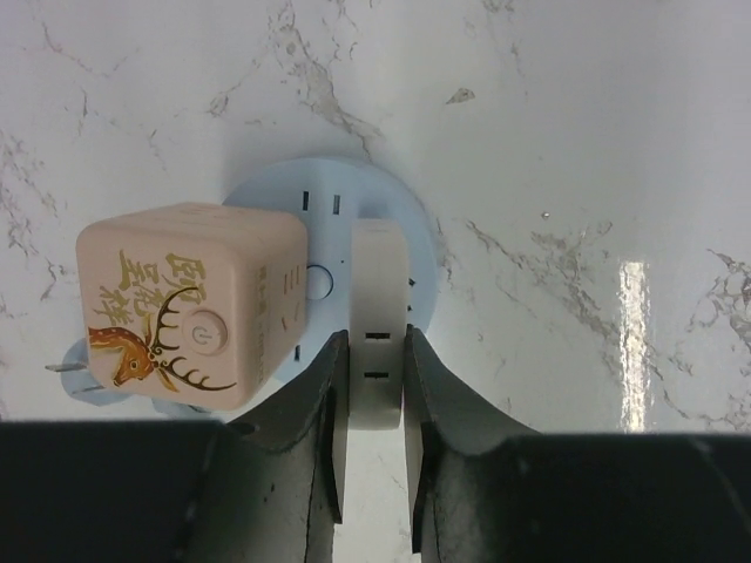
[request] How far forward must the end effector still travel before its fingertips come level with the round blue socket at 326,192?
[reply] around 0.075 m
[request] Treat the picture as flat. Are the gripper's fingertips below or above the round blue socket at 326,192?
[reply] below
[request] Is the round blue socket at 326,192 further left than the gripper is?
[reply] yes
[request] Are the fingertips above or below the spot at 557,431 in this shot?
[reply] above
